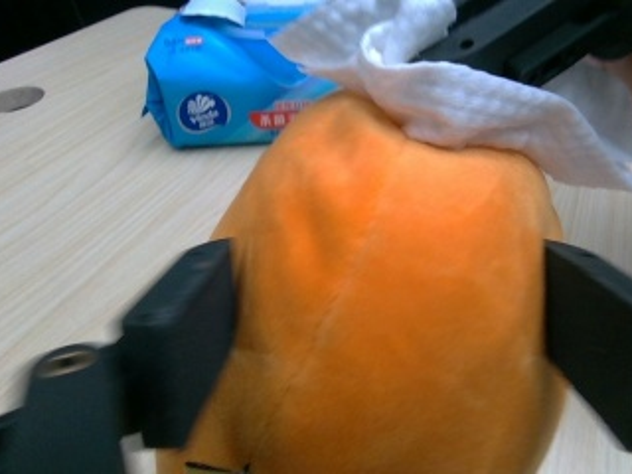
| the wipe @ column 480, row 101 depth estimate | 0.087 meters |
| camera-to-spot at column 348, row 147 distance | 0.094 meters |
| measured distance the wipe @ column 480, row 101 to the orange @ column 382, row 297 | 0.045 meters |
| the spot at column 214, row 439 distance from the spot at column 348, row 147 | 0.065 meters |
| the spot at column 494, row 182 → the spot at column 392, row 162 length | 0.023 meters |
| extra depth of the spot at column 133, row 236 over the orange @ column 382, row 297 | 0.181 meters |
